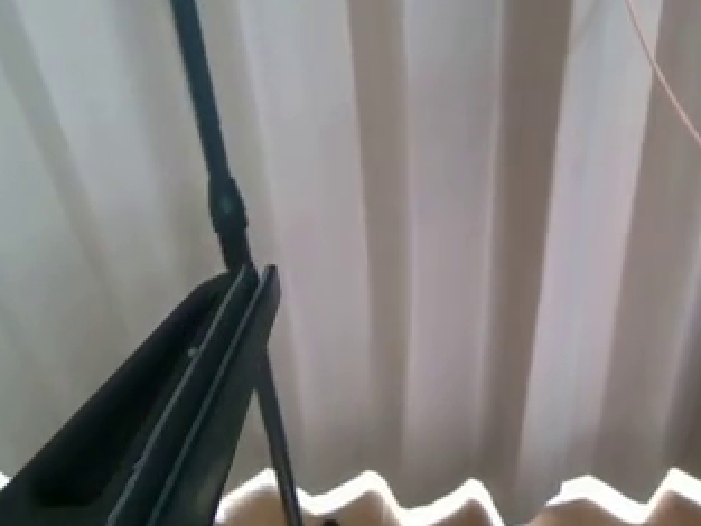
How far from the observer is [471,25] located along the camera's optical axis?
85.4cm

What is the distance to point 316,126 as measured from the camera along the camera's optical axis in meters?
0.965

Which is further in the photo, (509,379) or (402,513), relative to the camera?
(402,513)

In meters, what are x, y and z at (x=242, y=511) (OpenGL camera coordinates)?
(-0.201, -0.478, -1.449)

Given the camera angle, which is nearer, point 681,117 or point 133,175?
point 681,117

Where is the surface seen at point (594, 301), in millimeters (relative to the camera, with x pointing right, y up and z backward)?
(368, -55, -1075)

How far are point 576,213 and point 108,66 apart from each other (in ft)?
1.964

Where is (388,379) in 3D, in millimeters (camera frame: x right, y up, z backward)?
(64, -189, -1204)

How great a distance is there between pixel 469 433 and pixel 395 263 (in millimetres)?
409

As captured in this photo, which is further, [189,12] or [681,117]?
[681,117]

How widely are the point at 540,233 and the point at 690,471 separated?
0.728 metres

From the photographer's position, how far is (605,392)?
1.214 meters

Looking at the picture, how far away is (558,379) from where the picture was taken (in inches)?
43.85

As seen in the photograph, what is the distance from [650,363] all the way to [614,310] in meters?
0.109

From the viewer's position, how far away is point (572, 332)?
3.523 ft

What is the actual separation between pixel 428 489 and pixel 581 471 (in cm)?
29.4

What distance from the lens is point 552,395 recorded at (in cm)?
112.1

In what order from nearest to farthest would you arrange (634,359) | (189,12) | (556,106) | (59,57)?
(189,12)
(556,106)
(59,57)
(634,359)

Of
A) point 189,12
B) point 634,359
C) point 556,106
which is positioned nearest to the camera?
point 189,12

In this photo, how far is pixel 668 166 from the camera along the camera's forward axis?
0.927m

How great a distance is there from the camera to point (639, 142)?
37.03 inches

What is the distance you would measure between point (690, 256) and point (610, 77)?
279 mm

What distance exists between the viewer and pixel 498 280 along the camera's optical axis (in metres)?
1.059
